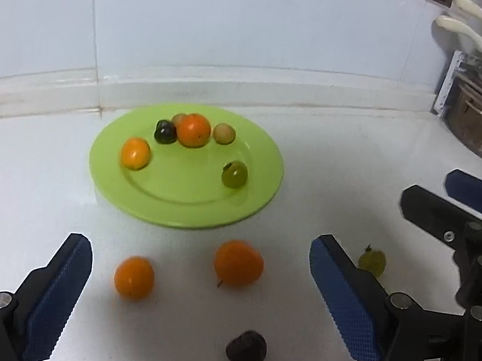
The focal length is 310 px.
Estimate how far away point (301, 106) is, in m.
0.51
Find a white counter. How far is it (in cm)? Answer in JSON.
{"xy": [13, 205], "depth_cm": 28.3}
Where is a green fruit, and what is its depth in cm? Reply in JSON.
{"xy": [372, 260], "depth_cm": 23.8}
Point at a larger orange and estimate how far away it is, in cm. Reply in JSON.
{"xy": [193, 129], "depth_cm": 36.1}
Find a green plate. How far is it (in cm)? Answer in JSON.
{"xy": [155, 201], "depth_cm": 29.5}
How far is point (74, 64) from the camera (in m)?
0.41
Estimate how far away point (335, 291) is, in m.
0.08
